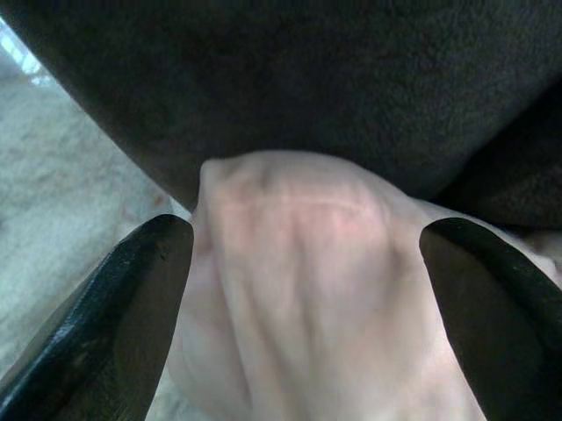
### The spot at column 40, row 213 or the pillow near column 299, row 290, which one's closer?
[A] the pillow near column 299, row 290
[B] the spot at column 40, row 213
[A]

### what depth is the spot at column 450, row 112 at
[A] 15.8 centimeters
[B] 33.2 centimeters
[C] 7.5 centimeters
[A]

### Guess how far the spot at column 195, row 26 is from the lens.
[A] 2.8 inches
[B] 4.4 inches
[B]

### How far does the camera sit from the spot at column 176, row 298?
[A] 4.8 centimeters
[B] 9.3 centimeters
[B]

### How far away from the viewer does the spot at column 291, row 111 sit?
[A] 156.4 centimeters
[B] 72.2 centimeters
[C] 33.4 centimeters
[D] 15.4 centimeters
[D]

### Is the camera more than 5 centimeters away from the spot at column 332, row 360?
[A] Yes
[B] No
[A]

